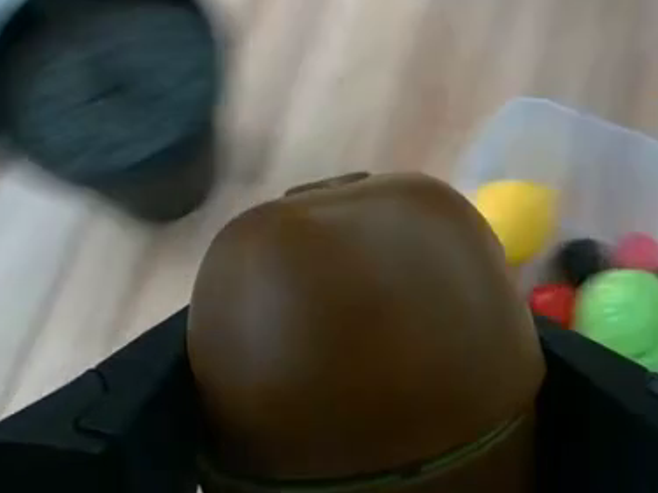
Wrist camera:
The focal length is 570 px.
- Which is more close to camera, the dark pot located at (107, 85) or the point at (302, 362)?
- the point at (302, 362)
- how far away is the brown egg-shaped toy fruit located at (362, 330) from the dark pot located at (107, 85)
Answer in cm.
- about 23.3 centimetres
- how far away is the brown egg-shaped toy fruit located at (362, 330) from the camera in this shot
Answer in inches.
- about 2.7 inches
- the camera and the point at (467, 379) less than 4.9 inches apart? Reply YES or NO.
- YES
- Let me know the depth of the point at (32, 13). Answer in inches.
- about 10.6 inches
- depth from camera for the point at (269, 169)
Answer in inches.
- about 13.2 inches
